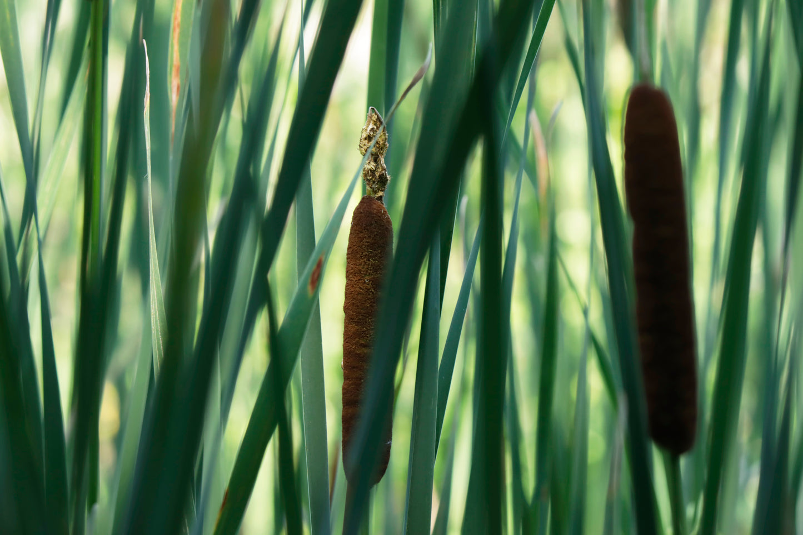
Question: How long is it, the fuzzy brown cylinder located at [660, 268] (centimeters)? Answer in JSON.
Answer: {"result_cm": 16}

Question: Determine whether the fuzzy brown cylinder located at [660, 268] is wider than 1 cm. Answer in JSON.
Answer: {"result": true}

